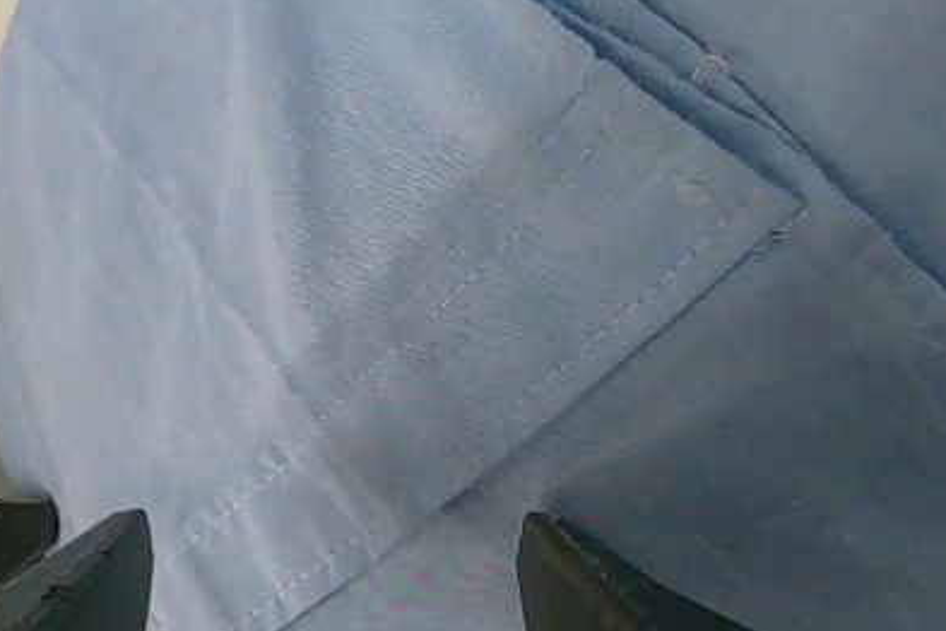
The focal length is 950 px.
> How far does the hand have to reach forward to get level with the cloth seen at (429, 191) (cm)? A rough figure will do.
Looks like 4 centimetres.
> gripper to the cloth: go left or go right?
My answer: right.
